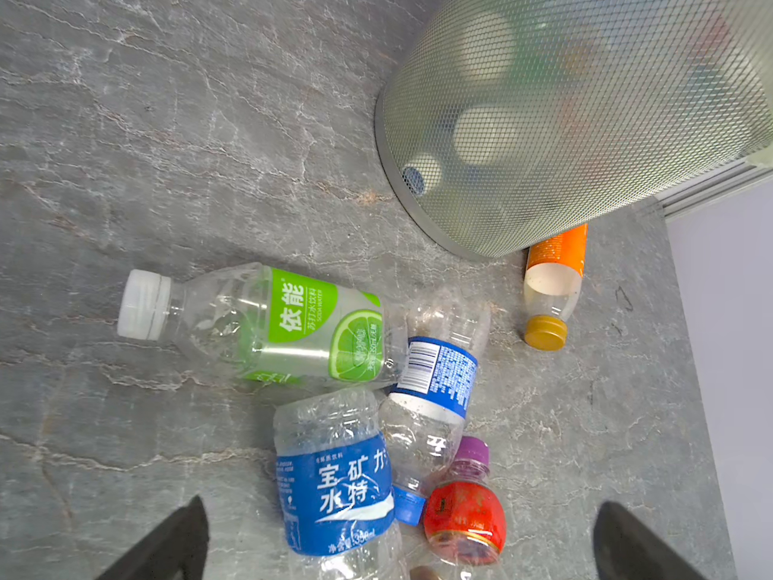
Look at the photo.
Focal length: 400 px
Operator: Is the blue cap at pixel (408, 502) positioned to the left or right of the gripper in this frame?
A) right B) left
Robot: A) right
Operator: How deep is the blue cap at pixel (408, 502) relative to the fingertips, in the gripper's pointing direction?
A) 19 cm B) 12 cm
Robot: B) 12 cm
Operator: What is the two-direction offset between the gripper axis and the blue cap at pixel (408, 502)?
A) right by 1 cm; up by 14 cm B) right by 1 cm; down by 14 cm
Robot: B) right by 1 cm; down by 14 cm
